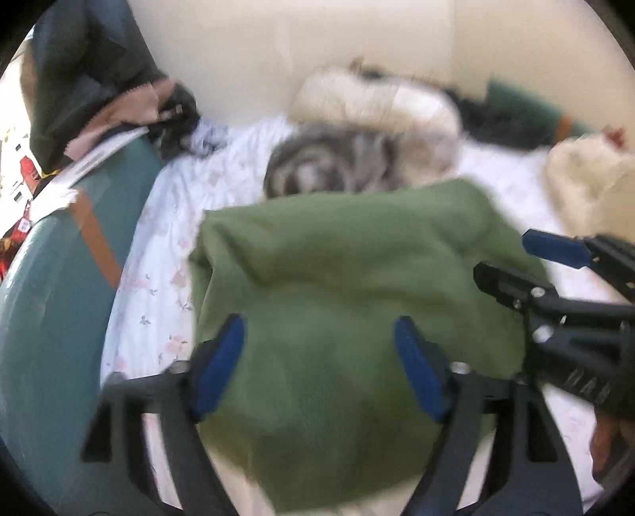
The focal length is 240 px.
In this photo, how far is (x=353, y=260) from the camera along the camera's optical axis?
0.436 ft

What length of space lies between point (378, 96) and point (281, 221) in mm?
731

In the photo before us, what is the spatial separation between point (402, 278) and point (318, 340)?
0.184ft

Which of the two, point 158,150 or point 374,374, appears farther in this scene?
point 158,150

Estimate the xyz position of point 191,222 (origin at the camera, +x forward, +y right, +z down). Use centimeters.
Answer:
(45.7, -26.2, -6.9)

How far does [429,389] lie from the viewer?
0.065 m

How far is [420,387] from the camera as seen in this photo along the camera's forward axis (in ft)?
0.235

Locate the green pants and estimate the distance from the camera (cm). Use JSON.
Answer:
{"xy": [349, 302], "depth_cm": 12.6}

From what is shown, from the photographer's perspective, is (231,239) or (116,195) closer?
(231,239)

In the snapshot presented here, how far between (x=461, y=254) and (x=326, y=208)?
0.094 metres

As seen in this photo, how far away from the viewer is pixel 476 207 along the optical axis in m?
0.162

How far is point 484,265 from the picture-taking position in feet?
0.369

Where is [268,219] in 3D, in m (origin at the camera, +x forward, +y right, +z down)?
(0.149, -0.031, -0.022)

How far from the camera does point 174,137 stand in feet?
2.212

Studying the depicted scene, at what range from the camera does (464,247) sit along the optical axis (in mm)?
145

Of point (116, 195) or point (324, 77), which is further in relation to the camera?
point (324, 77)

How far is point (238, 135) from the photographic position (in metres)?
0.776

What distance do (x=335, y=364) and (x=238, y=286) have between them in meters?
0.065
